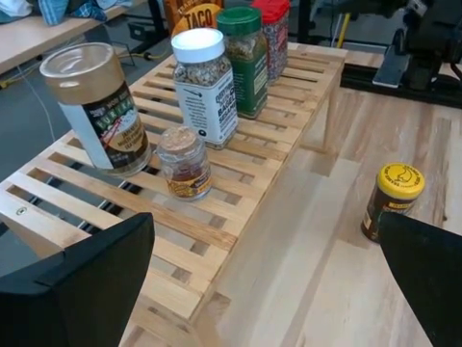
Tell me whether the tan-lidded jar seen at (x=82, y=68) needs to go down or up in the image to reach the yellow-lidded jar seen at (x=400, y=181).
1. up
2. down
2.
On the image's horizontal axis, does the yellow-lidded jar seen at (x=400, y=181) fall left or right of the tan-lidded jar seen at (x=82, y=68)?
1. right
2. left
1.
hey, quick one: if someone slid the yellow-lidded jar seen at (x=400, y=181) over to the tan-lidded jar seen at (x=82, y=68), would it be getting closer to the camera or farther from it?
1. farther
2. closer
2.
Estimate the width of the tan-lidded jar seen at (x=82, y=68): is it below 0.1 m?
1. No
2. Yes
2.
